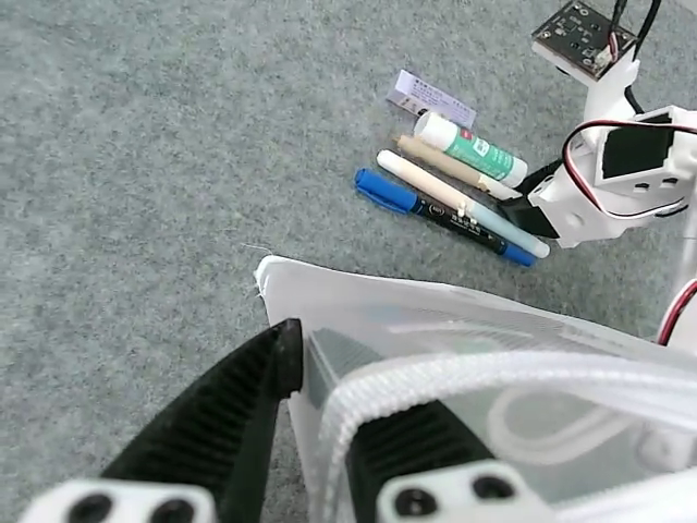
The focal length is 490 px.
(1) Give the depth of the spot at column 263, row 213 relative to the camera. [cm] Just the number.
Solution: 27.2
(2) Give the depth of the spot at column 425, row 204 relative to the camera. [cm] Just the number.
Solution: 30.2
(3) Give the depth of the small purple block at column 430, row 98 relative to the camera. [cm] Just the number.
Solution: 31.0
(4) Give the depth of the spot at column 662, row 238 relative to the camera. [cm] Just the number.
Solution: 37.0
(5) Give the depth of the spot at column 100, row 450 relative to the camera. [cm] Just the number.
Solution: 23.8
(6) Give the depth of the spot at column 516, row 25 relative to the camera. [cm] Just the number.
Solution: 33.7
